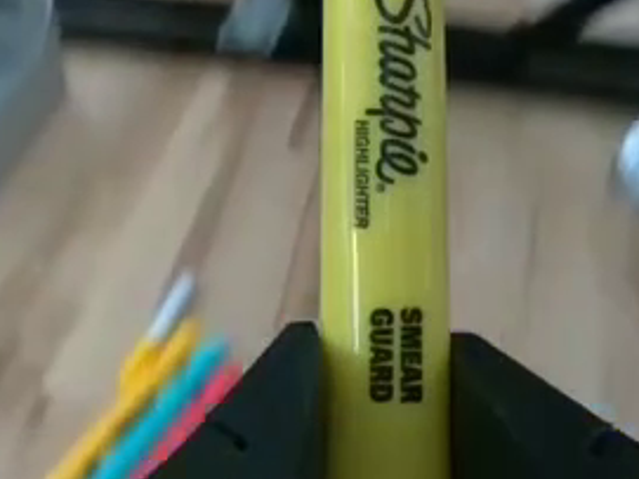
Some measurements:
[request] What's the 3D distance the spot at pixel (435, 381) to the spot at pixel (404, 447)? Tell me briefly.
[reply] Estimated: 0.9 cm.
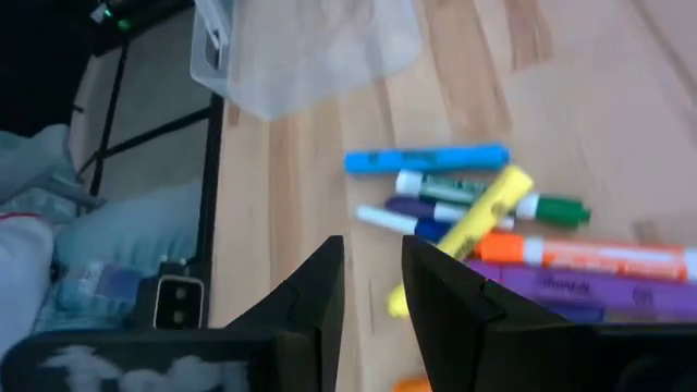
[request] What's the 3D distance the spot at pixel (369, 36) to the spot at pixel (17, 179)? Tell me briefly.
[reply] Estimated: 71.2 cm.
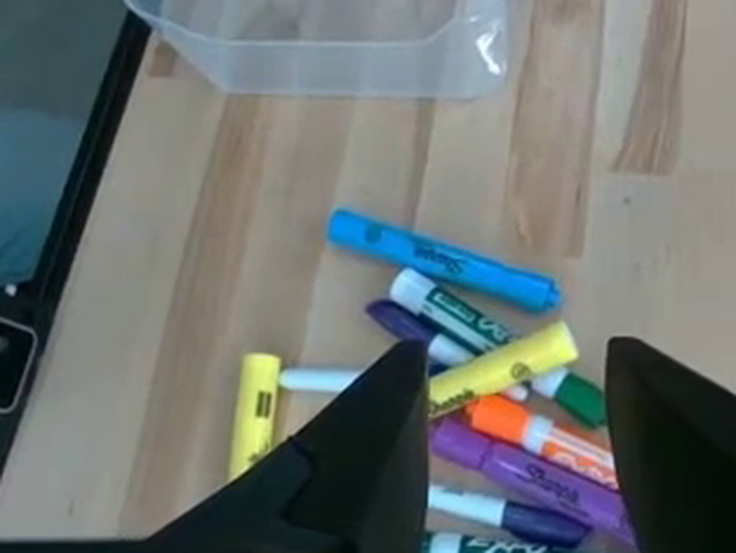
[request] What's the 3D distance the spot at pixel (344, 142) to the spot at pixel (10, 304)? Tell me briefly.
[reply] Estimated: 18.7 cm.
